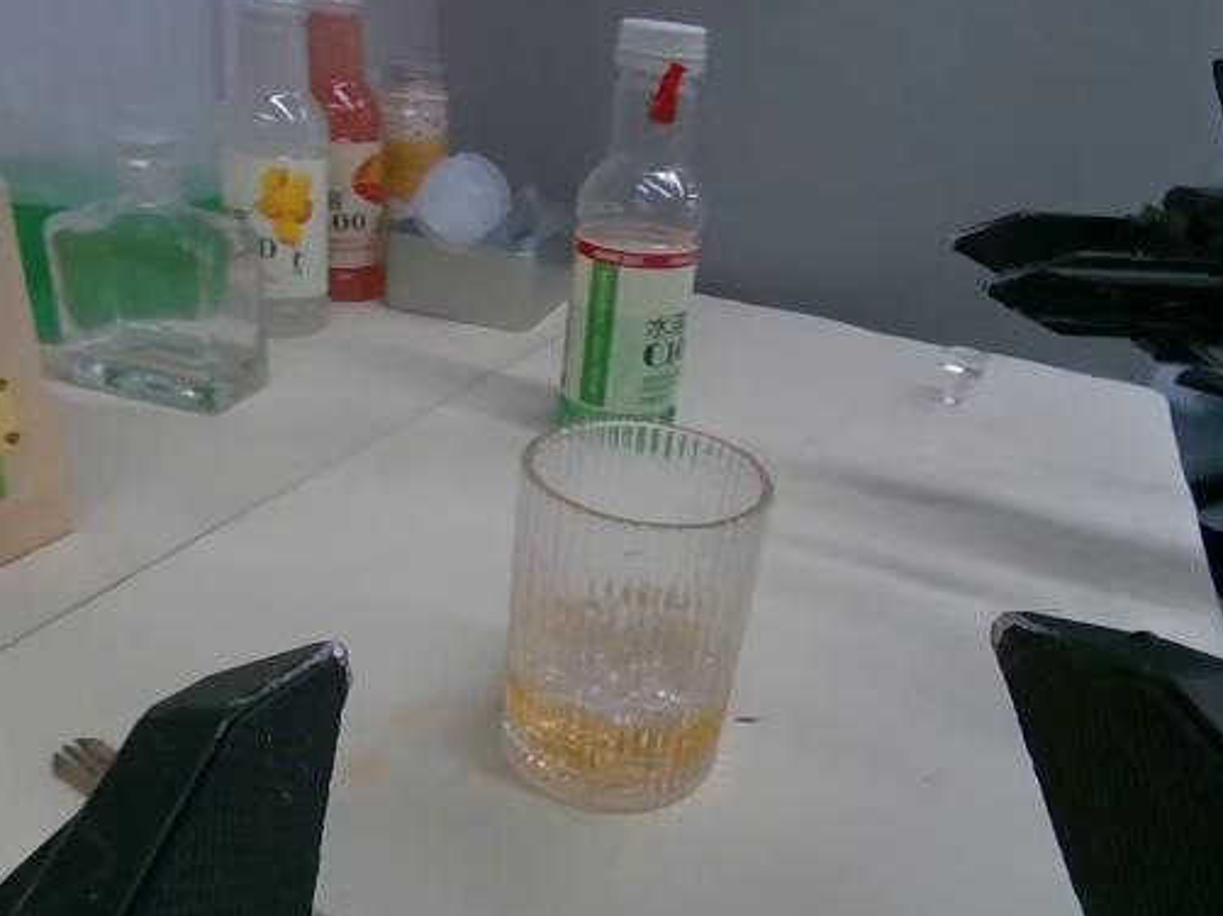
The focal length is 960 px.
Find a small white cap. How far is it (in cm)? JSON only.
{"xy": [646, 42], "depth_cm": 41.2}
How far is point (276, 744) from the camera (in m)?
0.081
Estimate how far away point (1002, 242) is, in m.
0.416
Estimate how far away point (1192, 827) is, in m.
0.070
